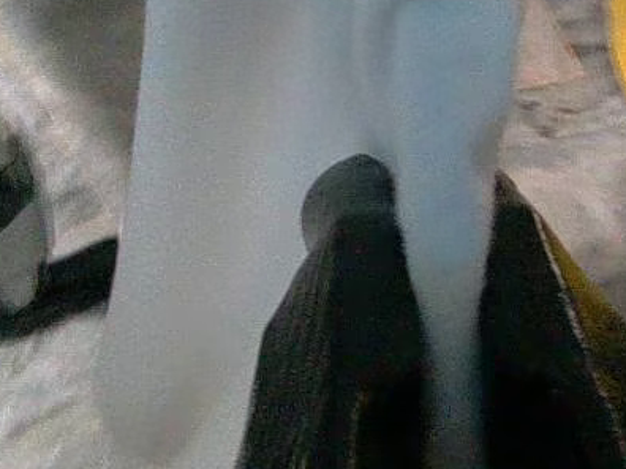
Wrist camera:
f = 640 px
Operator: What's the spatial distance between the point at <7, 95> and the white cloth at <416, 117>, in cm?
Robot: roughly 90.3 cm
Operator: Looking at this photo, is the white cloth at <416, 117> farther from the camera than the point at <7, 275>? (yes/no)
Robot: No
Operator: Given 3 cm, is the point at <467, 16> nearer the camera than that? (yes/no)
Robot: No
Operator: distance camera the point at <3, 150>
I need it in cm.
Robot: Its depth is about 44.4 cm.
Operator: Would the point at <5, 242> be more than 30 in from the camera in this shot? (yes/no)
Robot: No
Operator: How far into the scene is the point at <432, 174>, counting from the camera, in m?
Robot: Looks like 0.063 m.
